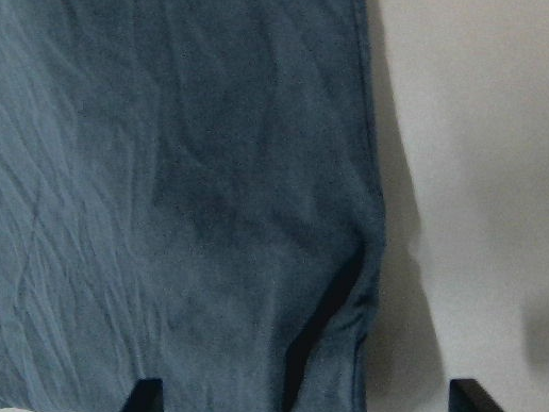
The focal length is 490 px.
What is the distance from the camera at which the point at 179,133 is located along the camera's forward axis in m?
0.205

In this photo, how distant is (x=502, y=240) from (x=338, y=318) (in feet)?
0.211

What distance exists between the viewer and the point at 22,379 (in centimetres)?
30.1

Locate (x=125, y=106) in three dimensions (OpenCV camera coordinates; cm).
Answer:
(-6.6, -4.4, 21.8)

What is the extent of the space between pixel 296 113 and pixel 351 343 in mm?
88

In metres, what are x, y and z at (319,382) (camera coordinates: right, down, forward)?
(0.017, 0.068, 0.189)

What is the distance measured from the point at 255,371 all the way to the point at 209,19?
0.140 meters

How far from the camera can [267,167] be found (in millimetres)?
191

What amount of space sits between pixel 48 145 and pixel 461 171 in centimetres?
20.2

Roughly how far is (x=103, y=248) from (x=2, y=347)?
0.130 meters

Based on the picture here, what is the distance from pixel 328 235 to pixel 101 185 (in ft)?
0.384

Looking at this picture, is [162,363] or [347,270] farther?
[162,363]

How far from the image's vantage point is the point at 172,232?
21.0 cm

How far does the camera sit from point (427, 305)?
179mm

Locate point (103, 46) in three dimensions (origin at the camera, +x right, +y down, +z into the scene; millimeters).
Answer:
(-76, -71, 217)

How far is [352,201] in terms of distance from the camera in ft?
0.590

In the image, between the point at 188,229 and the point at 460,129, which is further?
the point at 188,229

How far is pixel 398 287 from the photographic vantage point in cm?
18.2

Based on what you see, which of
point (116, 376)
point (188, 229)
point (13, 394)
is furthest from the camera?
point (13, 394)

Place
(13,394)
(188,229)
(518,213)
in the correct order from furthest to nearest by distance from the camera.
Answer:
1. (13,394)
2. (188,229)
3. (518,213)

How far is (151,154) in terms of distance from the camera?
21.3 cm

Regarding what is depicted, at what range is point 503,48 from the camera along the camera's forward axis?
14.7 cm

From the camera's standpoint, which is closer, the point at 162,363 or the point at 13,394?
the point at 162,363
